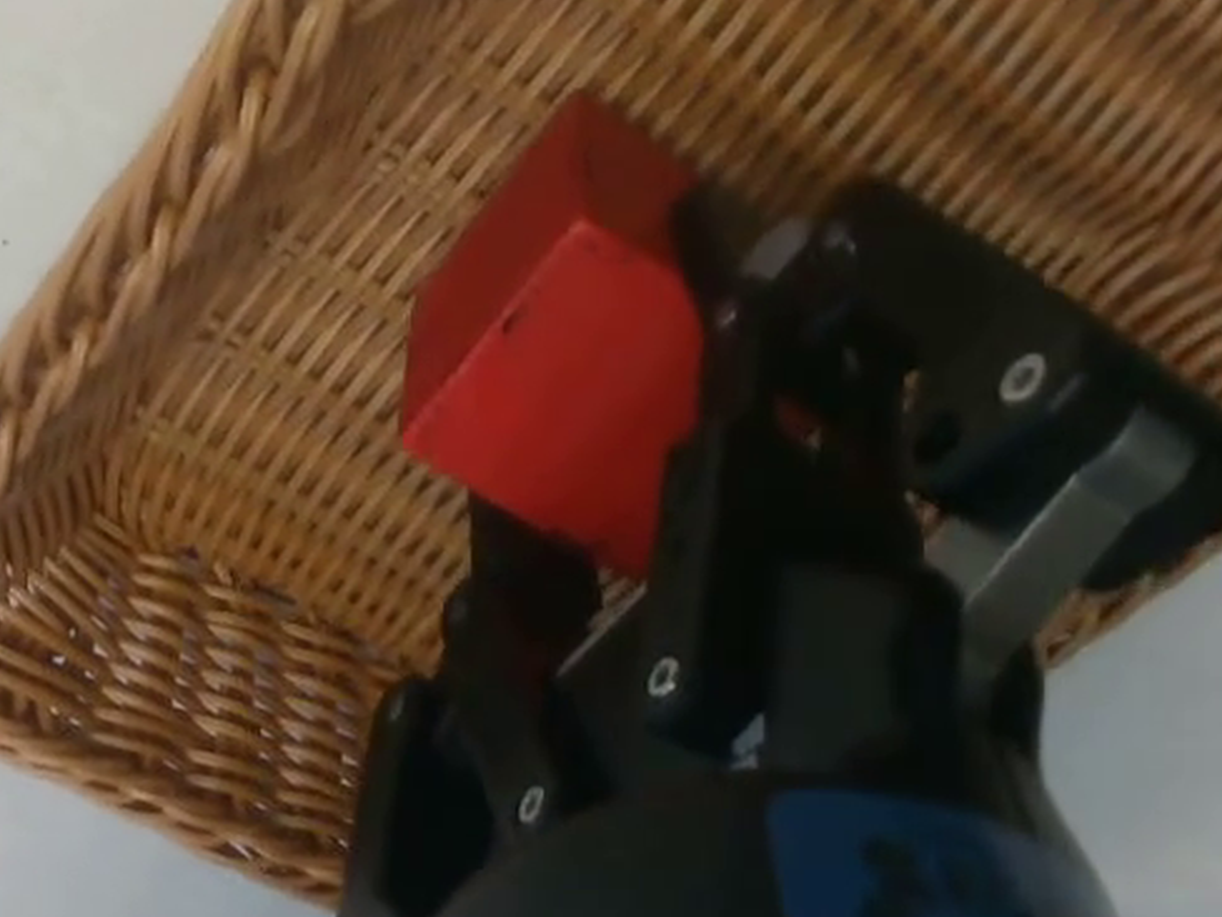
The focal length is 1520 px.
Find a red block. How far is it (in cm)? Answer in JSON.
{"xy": [549, 374], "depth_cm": 23.6}
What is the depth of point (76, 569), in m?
0.321
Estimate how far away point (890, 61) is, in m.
0.268
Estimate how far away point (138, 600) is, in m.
0.329
